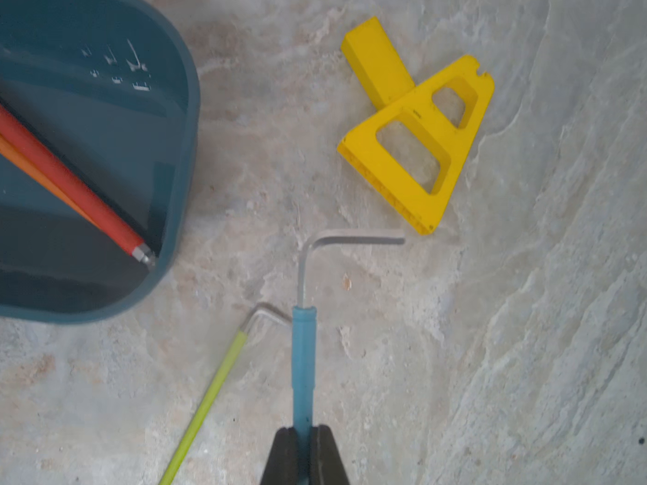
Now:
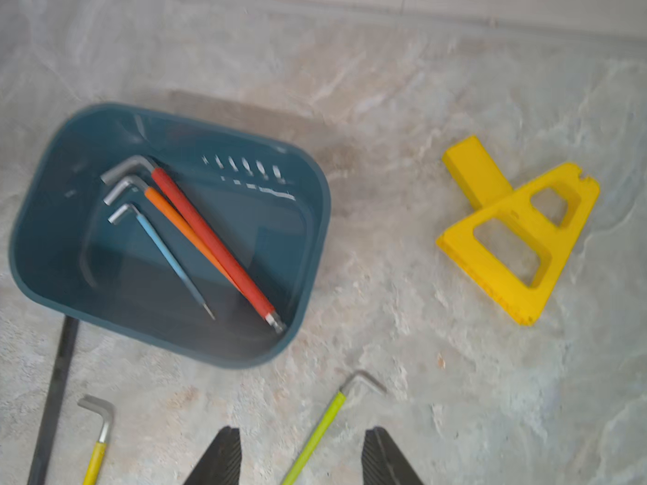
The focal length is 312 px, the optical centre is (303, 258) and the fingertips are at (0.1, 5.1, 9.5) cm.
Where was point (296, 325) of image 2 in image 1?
[167, 256]
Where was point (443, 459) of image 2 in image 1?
[352, 380]
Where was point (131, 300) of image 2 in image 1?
out of view
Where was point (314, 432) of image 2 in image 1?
[214, 379]
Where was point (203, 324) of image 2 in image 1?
[47, 273]
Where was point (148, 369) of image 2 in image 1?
out of view
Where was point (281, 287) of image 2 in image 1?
[153, 214]
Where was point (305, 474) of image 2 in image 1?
[207, 426]
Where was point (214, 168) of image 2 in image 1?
[26, 42]
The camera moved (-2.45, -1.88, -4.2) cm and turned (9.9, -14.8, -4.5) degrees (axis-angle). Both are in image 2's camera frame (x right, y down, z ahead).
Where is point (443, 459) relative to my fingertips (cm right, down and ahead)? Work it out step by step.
Same point in image 1: (352, 380)
Lens distortion: small
Corrected for the turn = (352, 380) rotated by (-9.9, 14.8, 4.5) degrees = (435, 468)
Shift in y = 468 - 459 = 9 px, too small to triangulate
Depth ≈ 24.9 cm
Right of the camera ≈ 11.3 cm
Down from the camera ≈ 15.0 cm
From the fingertips = (right, down, depth) - fingertips = (11.3, 15.0, 24.9) - (0.1, 5.1, 9.5) = (11.2, 9.9, 15.4) cm
Between the fingers? no
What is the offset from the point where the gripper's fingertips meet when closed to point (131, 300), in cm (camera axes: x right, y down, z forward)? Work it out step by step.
Same point in image 1: out of view, so can't triangulate
Depth ≈ 30.3 cm
Right of the camera ≈ -16.7 cm
Down from the camera ≈ 3.8 cm
From the fingertips = (right, down, depth) - fingertips = (-16.7, 3.8, 30.3) - (0.1, 5.1, 9.5) = (-16.8, -1.3, 20.8) cm
Between the fingers? no
